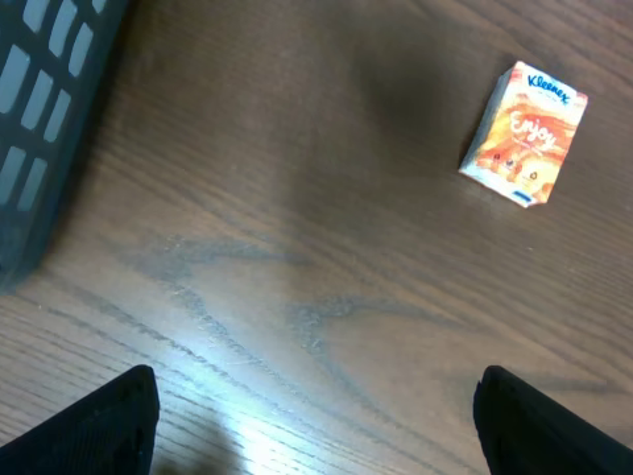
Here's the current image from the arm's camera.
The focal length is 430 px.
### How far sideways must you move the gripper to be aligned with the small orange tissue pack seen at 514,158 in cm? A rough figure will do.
right 12 centimetres

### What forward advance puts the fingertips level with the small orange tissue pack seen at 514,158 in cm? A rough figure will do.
around 17 centimetres

